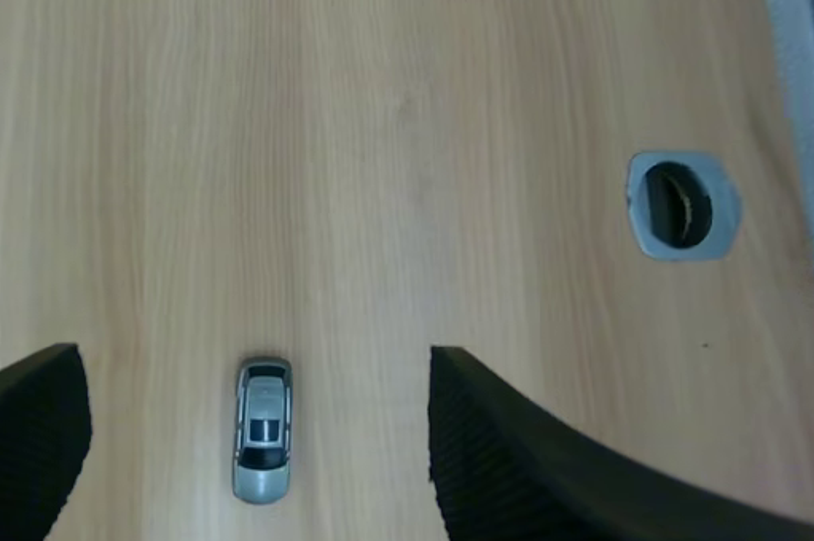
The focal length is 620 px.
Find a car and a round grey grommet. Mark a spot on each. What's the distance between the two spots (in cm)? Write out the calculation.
Car: pixel (263, 441), depth ≈ 28.6 cm
Round grey grommet: pixel (684, 202), depth ≈ 38.4 cm
Gap in the image plane ≈ 27.6 cm
Depth gap = 38.4 - 28.6 = 9.8 cm
Straight-line distance = √(gap in the image plane² + depth gap²) = √(27.6² + 9.8²) = 29.3 cm
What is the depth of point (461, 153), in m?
0.36
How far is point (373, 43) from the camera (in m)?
0.36
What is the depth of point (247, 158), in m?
0.33
